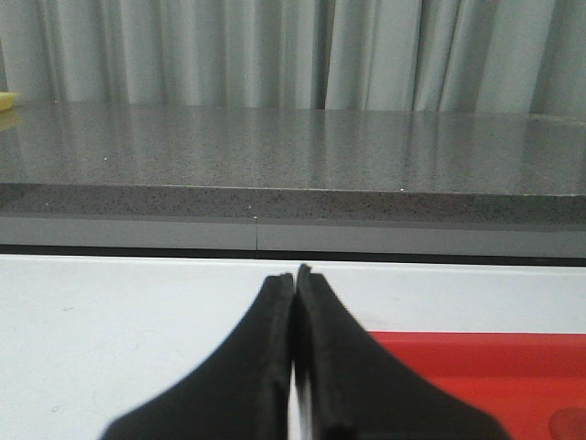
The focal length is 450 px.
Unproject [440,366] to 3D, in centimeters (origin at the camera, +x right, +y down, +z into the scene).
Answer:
(12.5, 14.1, 38.3)

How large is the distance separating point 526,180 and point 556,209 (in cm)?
5.6

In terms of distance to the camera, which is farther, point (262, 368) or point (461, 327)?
point (461, 327)

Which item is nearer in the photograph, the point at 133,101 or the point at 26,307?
the point at 26,307

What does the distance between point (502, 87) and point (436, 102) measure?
0.574 feet

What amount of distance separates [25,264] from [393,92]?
88.3 cm

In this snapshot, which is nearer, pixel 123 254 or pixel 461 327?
pixel 461 327

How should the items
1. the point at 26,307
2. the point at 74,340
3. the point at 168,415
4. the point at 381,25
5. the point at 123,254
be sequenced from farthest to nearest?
the point at 381,25, the point at 123,254, the point at 26,307, the point at 74,340, the point at 168,415

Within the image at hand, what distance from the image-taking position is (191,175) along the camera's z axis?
593 mm

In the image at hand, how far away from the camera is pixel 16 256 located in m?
0.580

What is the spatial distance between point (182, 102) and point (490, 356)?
38.76 inches

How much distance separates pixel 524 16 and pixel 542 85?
7.49 inches

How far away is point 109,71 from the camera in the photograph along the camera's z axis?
1159 mm

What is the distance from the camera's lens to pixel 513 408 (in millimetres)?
354

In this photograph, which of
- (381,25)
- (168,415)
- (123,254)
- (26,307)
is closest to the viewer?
(168,415)

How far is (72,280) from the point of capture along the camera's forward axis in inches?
20.72

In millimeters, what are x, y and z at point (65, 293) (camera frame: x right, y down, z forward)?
(-252, 104, 499)

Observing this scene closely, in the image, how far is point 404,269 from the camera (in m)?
0.564

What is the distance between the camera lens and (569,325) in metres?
0.454

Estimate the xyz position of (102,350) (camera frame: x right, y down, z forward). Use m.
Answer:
(-0.175, 0.137, 0.412)

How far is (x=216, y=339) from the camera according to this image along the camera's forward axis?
43.0 centimetres

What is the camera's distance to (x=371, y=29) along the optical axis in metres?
1.090

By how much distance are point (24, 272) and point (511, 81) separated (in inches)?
44.18
